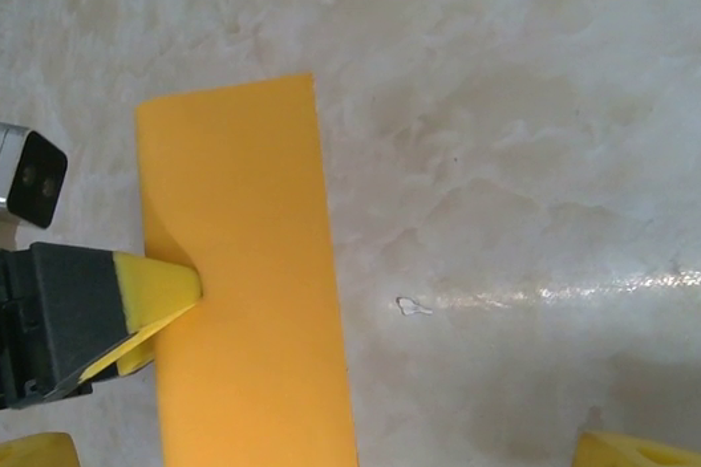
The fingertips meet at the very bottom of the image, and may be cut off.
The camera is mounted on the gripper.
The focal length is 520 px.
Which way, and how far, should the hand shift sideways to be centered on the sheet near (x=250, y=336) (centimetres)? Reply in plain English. It comes to 3.3 cm left.
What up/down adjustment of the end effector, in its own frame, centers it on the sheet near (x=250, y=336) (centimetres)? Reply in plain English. It's 6.0 cm down.
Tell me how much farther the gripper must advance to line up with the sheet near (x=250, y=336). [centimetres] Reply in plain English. 12.9 cm along the approach axis.
